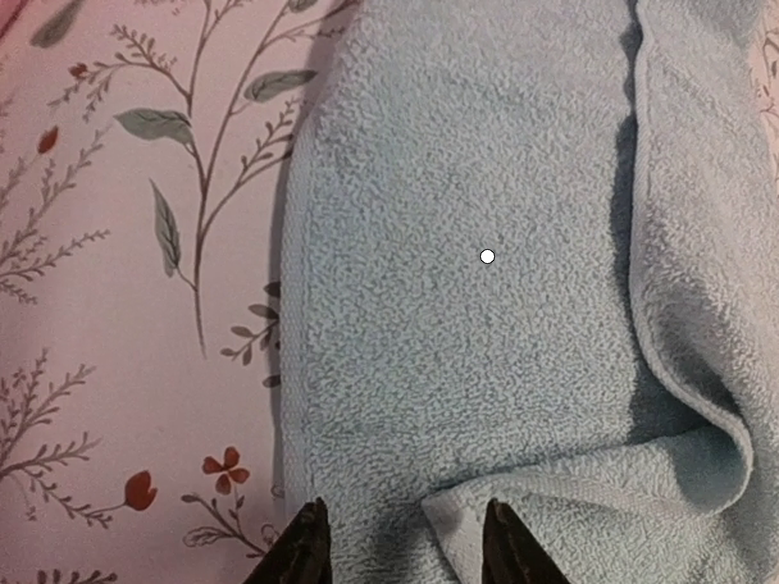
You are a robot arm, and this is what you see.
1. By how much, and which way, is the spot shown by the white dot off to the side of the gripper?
About 0.9 inches right.
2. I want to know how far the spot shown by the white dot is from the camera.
It's roughly 4.9 inches from the lens.
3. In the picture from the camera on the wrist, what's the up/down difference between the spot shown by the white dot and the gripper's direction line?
Nudge it 1.8 inches up.
